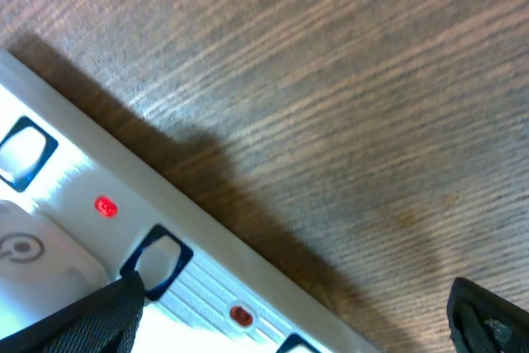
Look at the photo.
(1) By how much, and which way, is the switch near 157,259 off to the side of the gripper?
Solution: left by 4.2 centimeters
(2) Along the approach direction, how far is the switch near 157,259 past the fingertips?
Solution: 0.6 centimeters
